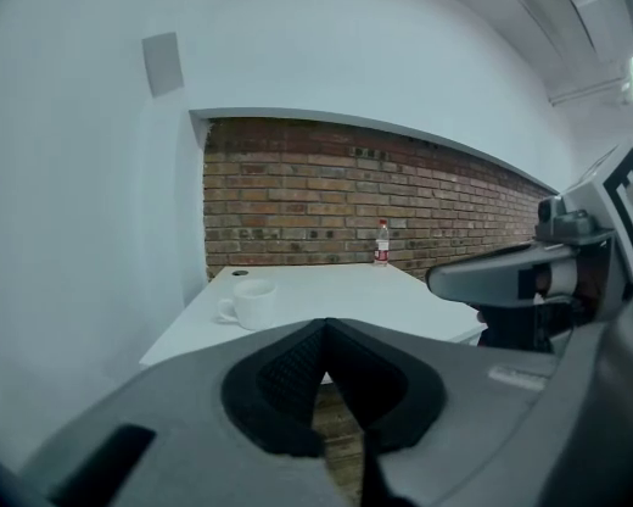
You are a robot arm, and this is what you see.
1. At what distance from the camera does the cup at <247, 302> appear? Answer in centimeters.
36.8
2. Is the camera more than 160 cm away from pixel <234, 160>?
no
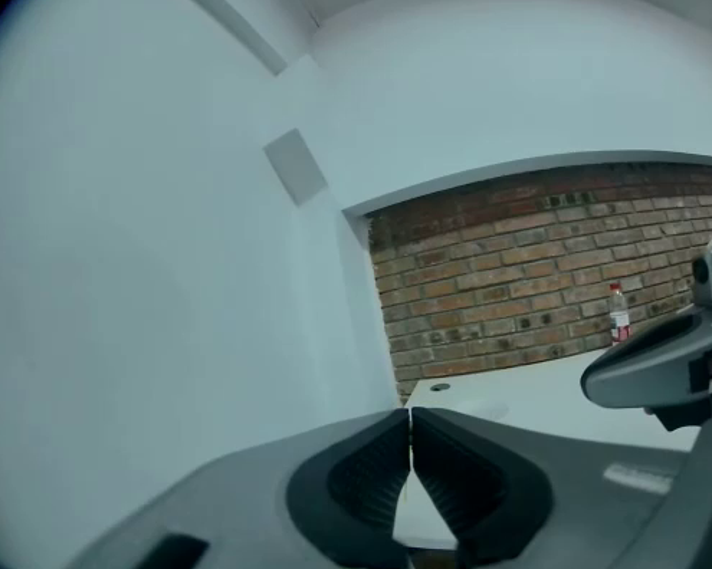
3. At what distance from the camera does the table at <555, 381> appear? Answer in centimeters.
39.0
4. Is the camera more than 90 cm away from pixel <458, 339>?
no
